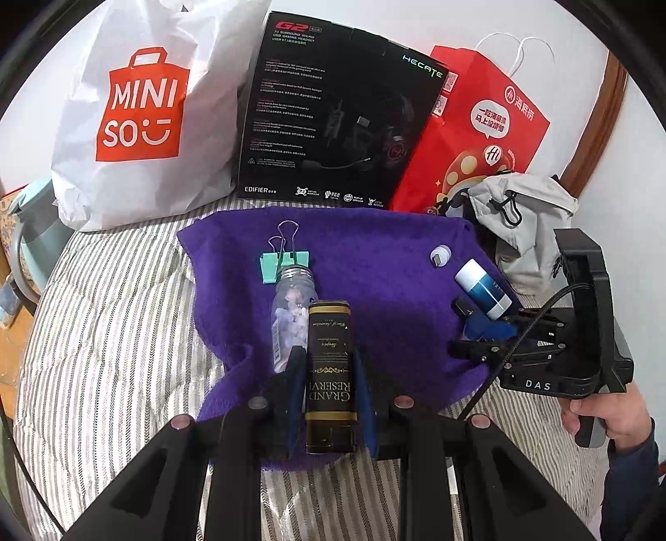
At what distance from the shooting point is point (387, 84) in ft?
0.67

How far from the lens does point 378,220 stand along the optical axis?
28.1cm

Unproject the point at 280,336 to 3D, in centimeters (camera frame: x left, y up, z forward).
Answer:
(3.3, -3.2, 16.6)

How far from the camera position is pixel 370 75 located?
0.20 m

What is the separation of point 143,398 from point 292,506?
0.12m

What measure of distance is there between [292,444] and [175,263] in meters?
0.21

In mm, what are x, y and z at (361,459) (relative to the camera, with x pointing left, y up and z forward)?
(-22, -117, 147)

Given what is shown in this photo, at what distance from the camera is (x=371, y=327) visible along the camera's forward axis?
0.21 metres

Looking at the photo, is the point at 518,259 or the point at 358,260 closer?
the point at 358,260

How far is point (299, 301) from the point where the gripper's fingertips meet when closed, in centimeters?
5.2

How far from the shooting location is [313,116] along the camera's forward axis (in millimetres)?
227

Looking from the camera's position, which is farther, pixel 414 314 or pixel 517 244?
pixel 517 244

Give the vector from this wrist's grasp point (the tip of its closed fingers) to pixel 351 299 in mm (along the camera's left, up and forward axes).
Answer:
(-20, 25, 98)

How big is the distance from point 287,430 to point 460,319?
0.786ft

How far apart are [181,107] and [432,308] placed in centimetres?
29.6

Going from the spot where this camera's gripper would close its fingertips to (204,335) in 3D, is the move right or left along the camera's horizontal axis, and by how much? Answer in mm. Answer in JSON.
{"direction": "left", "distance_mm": 74}

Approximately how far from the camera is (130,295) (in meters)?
0.17

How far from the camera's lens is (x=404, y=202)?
0.33m

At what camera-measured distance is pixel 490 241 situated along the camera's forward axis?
0.36 metres

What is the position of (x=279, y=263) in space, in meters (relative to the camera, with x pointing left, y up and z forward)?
(0.042, 0.021, 0.210)

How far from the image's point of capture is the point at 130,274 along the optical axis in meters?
0.19

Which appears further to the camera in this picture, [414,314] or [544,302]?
[544,302]

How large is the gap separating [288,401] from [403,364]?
0.473 ft

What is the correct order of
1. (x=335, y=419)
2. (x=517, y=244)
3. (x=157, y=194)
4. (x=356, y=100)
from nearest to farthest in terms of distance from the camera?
(x=335, y=419), (x=157, y=194), (x=356, y=100), (x=517, y=244)

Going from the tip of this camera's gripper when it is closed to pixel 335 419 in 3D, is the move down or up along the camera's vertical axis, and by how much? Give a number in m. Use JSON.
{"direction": "down", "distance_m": 0.021}

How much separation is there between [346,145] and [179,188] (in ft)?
0.62

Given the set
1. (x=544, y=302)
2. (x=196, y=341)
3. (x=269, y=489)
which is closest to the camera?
(x=269, y=489)
